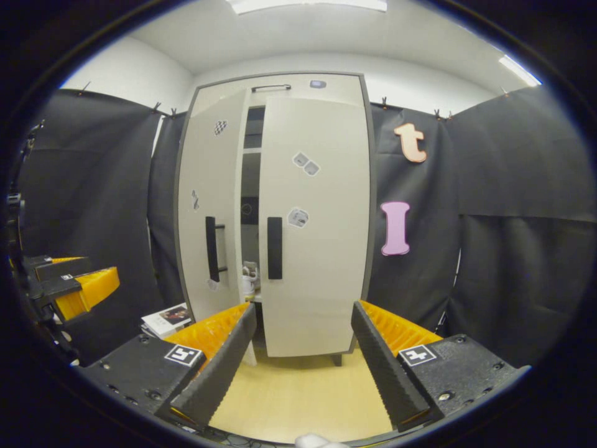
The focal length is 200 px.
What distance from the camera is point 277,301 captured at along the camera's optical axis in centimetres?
44.1

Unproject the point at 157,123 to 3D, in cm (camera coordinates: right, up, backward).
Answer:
(-91.1, 74.2, -87.9)

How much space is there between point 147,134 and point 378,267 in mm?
1634

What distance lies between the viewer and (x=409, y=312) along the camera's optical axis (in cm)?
99.0

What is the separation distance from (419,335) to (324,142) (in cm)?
42.9

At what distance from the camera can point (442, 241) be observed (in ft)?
3.026

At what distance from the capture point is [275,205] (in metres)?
0.408

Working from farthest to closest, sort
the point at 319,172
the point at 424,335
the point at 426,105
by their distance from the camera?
the point at 426,105, the point at 319,172, the point at 424,335

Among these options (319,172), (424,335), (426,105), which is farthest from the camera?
(426,105)

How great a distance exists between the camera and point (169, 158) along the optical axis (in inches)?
37.80

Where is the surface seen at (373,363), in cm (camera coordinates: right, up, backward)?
(4.1, -8.6, -7.8)

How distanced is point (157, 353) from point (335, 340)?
0.551 m

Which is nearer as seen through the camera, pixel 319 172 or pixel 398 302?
pixel 319 172

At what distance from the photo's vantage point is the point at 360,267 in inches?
17.72

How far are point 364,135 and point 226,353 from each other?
1.650 ft

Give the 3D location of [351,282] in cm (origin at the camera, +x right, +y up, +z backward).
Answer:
(12.7, -15.9, -45.1)

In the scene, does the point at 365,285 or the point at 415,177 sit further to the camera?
the point at 415,177

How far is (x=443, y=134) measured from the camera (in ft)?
2.840

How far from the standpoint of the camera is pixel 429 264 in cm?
94.9

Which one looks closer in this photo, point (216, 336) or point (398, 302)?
point (216, 336)

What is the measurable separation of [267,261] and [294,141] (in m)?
0.303

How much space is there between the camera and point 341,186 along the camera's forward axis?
42.2cm

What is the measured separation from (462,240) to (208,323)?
124.5 cm
